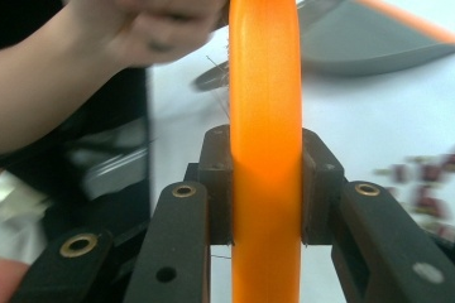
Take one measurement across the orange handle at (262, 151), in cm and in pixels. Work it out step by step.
Physical size ~ 2.1 cm
Endpoints: (230, 151), (301, 151)
Size in pixels = 301 - 230 = 71 px
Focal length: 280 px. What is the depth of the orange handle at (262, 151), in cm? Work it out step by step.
Distance = focal length * physical size / size in pixels = 280 * 2.1 / 71 = 8.3 cm
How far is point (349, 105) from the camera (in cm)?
25.6
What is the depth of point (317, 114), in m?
0.262
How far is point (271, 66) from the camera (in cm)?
7.6
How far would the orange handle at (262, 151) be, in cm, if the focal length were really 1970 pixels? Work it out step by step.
Distance = focal length * physical size / size in pixels = 1970 * 2.1 / 71 = 58.3 cm
